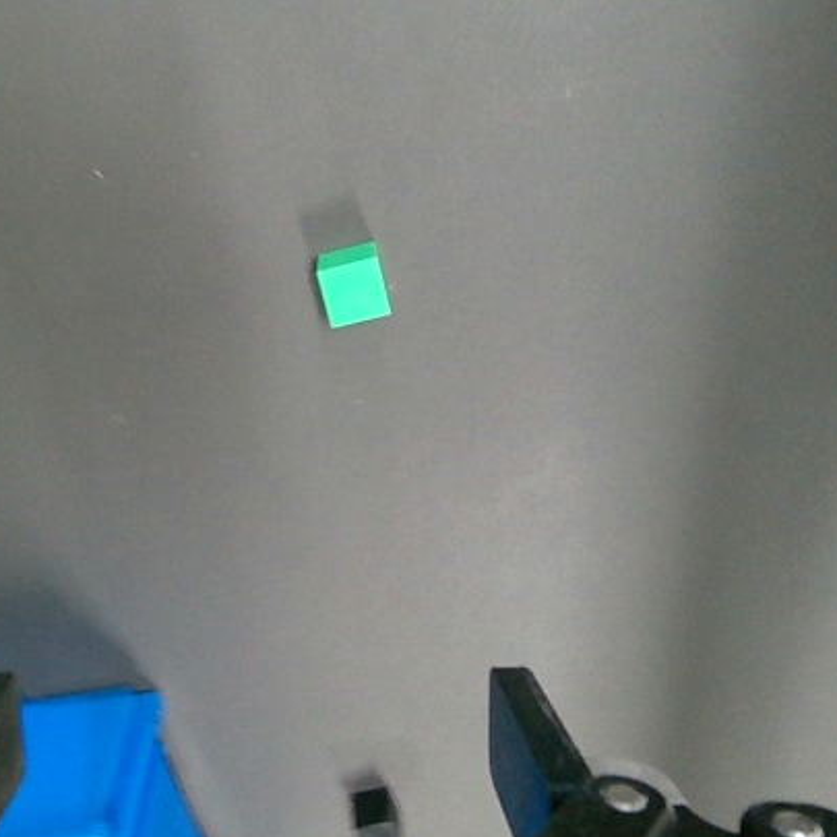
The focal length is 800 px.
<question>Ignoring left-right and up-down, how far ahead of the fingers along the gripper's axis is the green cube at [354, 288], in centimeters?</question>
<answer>~31.0 cm</answer>
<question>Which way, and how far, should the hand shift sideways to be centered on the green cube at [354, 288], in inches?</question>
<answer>1.4 in right</answer>
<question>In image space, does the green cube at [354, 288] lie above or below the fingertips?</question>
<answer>above</answer>
